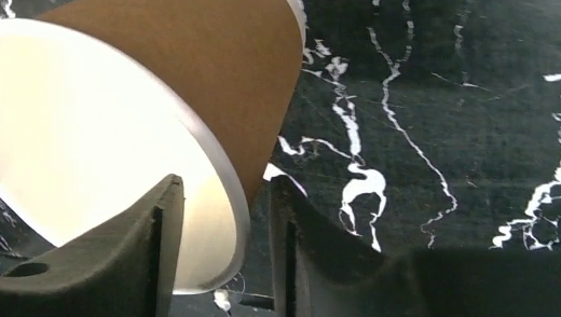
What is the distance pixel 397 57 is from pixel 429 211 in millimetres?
77

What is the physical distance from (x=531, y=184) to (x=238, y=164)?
0.426 feet

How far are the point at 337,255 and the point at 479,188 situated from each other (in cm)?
13.0

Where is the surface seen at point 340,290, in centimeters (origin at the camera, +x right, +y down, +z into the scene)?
(0.8, 1.7, 6.3)

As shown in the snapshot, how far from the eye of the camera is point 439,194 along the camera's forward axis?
203 millimetres

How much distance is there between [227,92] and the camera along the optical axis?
0.368 ft

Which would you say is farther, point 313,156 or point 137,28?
point 313,156

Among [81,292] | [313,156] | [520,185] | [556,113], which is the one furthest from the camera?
[313,156]

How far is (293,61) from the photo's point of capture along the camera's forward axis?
15.9 centimetres

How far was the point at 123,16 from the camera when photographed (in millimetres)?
104

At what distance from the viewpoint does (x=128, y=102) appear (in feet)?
0.524

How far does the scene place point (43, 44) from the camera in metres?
0.123

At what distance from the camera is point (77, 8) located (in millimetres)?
105

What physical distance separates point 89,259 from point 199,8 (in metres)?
0.073

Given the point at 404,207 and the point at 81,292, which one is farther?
the point at 404,207

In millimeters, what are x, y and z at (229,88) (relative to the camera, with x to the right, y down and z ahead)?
(-13, -17, 113)

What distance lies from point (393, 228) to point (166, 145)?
11.7 centimetres

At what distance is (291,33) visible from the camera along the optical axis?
159 mm

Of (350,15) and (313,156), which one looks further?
(313,156)

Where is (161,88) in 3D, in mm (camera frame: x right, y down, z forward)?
(-25, -14, 95)

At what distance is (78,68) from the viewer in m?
0.142

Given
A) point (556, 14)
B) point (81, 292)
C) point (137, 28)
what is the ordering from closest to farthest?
1. point (81, 292)
2. point (137, 28)
3. point (556, 14)

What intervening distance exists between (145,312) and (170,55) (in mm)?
60
